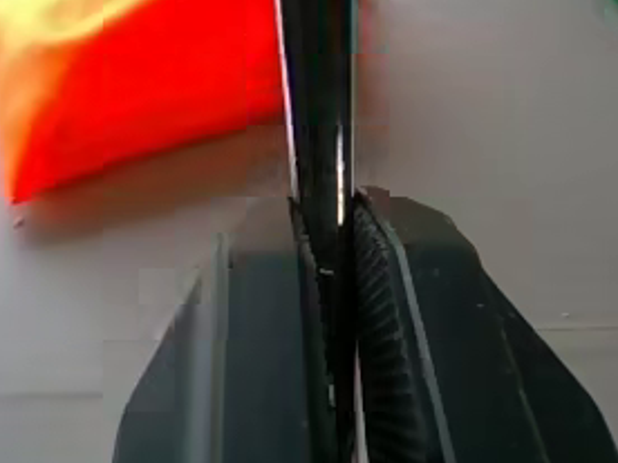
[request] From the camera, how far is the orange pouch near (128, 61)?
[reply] 345 millimeters
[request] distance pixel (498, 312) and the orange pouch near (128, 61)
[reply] 295 millimeters
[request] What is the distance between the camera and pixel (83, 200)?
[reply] 343 millimeters
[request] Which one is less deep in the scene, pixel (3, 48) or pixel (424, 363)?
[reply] Pixel (424, 363)
